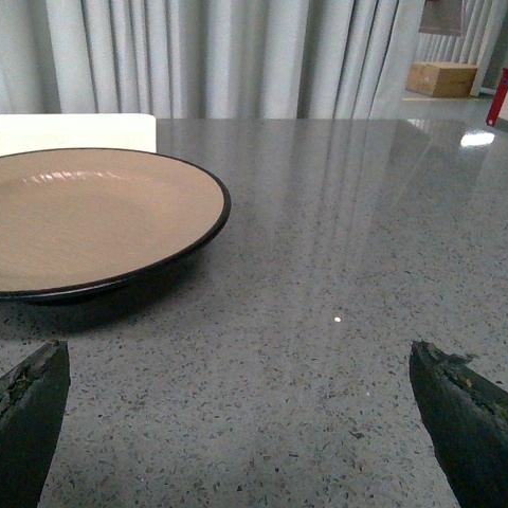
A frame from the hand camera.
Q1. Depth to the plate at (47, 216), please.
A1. 320 millimeters

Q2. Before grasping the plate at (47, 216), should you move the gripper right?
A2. Nope

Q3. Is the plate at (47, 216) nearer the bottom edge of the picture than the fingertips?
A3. Nope

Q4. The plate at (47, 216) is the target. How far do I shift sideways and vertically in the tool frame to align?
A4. Left: 122 millimeters, down: 63 millimeters

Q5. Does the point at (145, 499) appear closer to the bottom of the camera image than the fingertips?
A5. Yep

